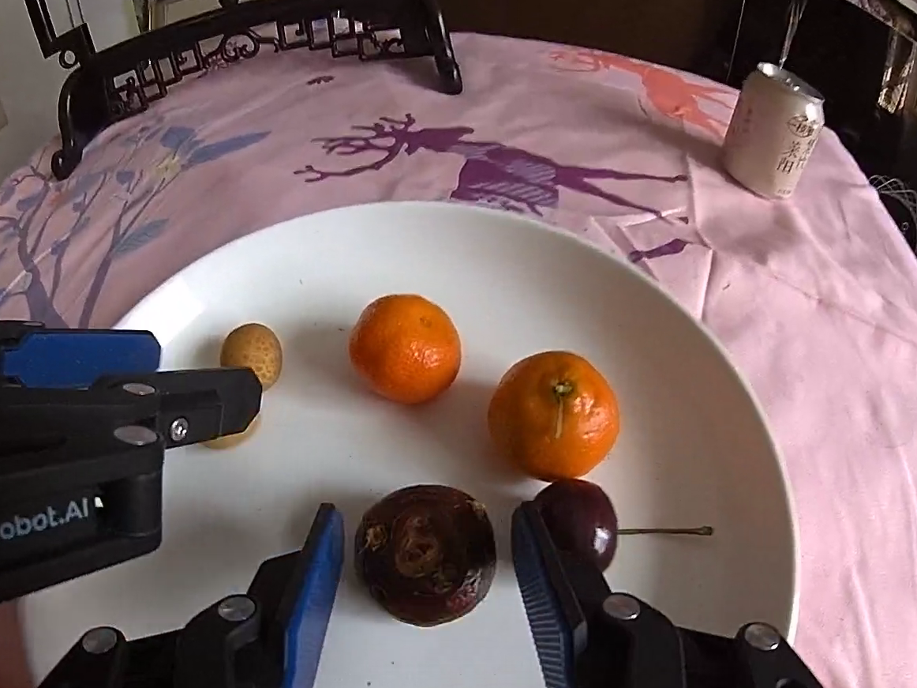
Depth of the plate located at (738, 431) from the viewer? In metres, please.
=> It's 0.137 metres away.
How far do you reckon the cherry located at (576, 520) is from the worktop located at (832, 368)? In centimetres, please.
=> 17.5 centimetres or so.
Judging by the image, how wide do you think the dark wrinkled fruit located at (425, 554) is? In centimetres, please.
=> Something like 3.8 centimetres.
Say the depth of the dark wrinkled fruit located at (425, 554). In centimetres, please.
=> 11.7 centimetres from the camera.
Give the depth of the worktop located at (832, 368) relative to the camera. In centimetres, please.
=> I'd say 17.9 centimetres.
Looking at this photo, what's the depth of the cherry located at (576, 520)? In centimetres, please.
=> Maybe 12.4 centimetres.
